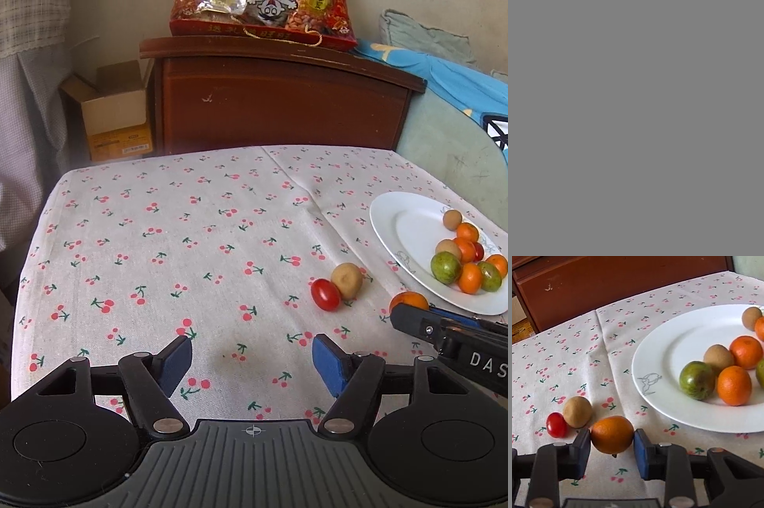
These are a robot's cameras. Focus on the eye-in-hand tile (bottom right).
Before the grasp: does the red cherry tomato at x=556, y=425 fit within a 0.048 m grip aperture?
yes
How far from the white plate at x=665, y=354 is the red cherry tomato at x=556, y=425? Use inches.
Just about 5.1 in.
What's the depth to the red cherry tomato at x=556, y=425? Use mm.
It's 205 mm away.
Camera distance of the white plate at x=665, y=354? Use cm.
The white plate at x=665, y=354 sits about 24.5 cm away.
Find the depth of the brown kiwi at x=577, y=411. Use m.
Depth: 0.203 m.
